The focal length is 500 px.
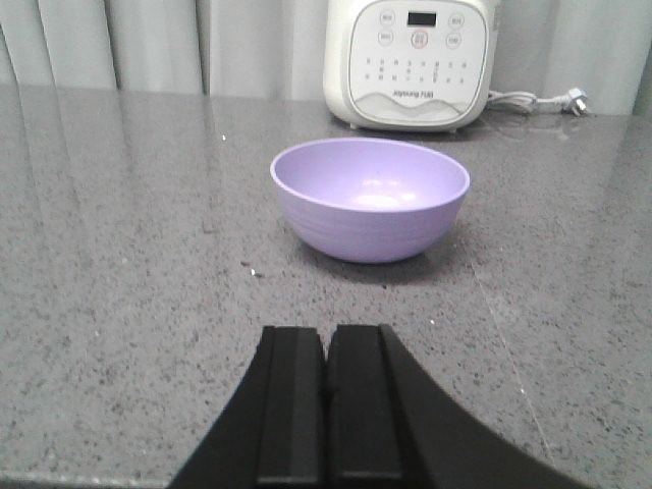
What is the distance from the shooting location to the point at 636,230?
0.409 metres

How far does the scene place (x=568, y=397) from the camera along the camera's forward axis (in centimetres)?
24.4

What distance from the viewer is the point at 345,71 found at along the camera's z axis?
1.879 feet

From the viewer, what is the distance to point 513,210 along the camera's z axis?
0.435 metres

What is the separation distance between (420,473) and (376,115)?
1.793 feet

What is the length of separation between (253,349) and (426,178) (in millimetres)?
196

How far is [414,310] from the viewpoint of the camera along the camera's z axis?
302 millimetres

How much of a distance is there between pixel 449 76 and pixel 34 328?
0.469 meters

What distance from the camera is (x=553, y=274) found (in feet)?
1.127

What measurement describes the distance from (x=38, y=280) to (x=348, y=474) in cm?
30.7

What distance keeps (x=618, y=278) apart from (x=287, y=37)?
1.851 feet

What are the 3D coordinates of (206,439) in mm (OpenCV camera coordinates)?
(-17, 32, 76)

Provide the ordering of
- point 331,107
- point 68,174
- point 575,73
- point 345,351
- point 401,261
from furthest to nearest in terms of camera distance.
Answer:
point 575,73, point 331,107, point 68,174, point 401,261, point 345,351

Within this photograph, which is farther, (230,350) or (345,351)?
(230,350)

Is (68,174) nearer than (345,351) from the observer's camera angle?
No

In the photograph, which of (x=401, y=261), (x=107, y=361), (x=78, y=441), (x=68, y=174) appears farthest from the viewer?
(x=68, y=174)

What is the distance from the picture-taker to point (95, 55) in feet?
2.483

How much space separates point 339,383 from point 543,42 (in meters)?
0.773

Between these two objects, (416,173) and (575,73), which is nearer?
(416,173)

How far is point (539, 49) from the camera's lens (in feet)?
2.418

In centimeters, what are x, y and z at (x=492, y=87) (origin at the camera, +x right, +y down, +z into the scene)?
(25.2, -20.9, 75.5)

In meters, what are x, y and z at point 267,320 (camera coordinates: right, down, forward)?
(-0.032, 0.053, 0.288)

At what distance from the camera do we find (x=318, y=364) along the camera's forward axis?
0.097m
